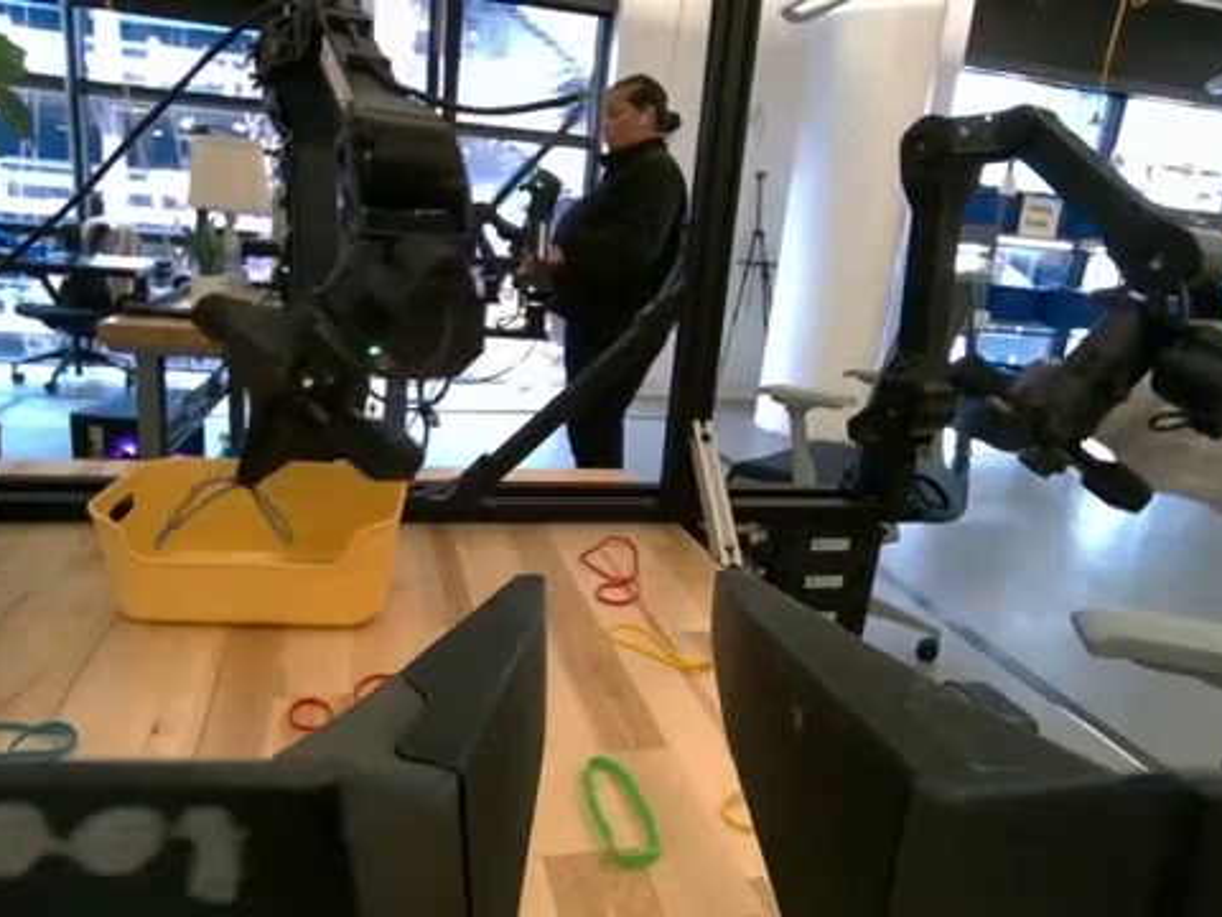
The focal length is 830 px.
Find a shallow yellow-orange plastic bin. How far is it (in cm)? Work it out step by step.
Pixel: (227, 574)
Edges: (99, 539), (395, 545)
Apparent span = sqrt((395 - 99)^2 + (545 - 539)^2) = 296 px
Actual span ≈ 18.8 cm
Depth = focal length * actual span / apparent span = 830 * 18.8 / 296 = 52.7 cm
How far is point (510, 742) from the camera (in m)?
0.072
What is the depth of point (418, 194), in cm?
51.1
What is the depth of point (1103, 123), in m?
4.903
